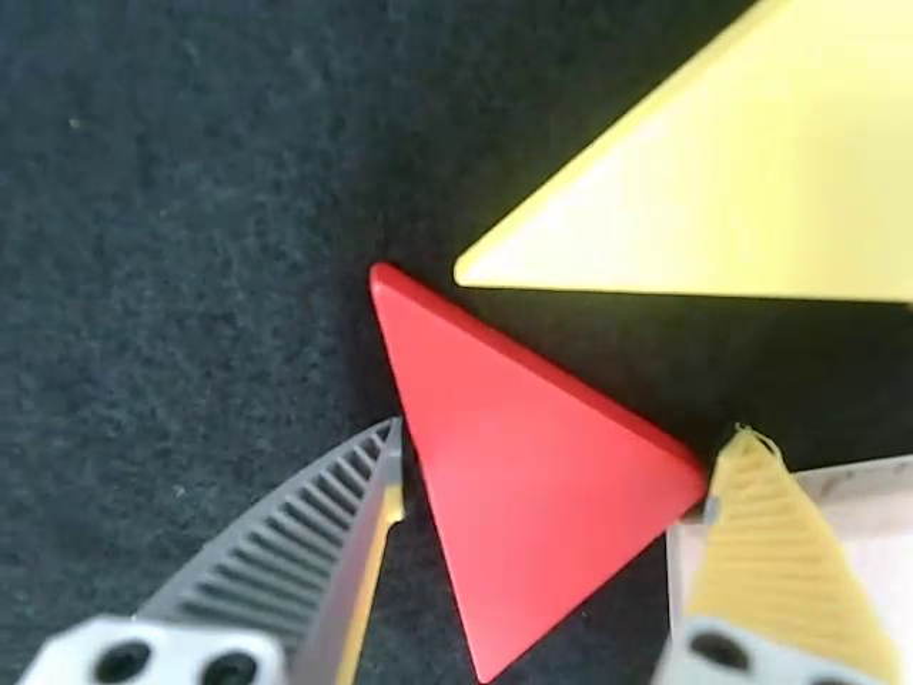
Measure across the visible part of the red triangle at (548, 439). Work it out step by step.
True size ≈ 3.6 cm
Endpoints: (423, 475), (637, 415)
Size in the image = √((637 - 423)² + (475 - 415)²) = 222 px
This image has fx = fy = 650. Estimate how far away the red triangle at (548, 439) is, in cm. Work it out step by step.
Distance = focal length · true size / size in the image = 650 · 3.6 / 222 = 10.5 cm
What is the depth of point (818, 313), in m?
0.098
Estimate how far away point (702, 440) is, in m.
0.110
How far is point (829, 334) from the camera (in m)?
0.100
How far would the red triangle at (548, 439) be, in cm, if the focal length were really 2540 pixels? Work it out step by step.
Distance = focal length · true size / size in the image = 2540 · 3.6 / 222 = 41.2 cm
